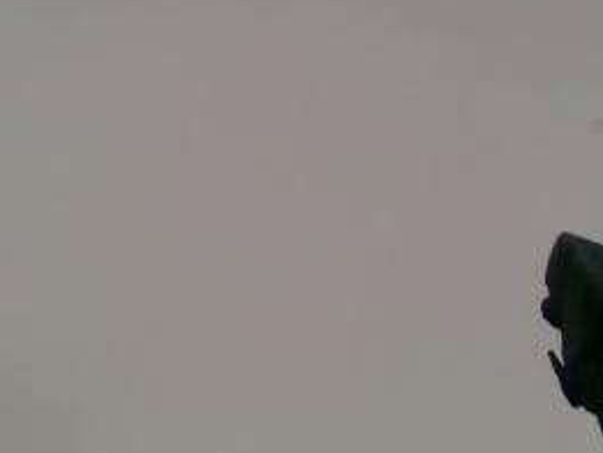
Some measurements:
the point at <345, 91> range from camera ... 53.1 centimeters.
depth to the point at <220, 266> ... 40.1 centimeters.
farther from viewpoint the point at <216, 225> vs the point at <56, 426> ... The point at <216, 225>.
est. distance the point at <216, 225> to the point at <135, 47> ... 19.6 centimeters.
